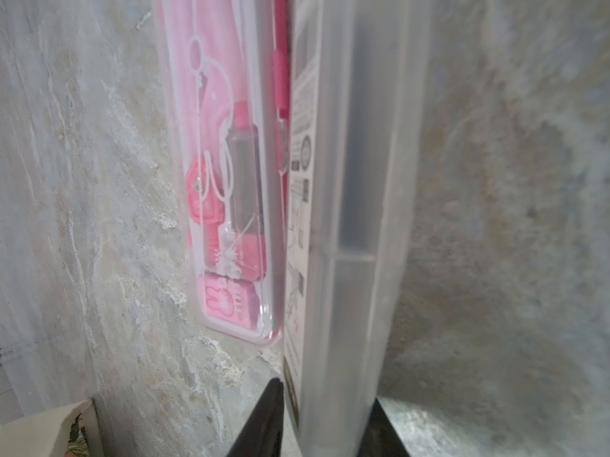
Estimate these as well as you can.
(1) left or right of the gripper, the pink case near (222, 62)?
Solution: left
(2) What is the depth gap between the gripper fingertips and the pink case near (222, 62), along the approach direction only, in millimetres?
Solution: 40 millimetres
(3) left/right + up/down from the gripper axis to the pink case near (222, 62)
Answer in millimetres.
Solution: 32 millimetres left / 99 millimetres up
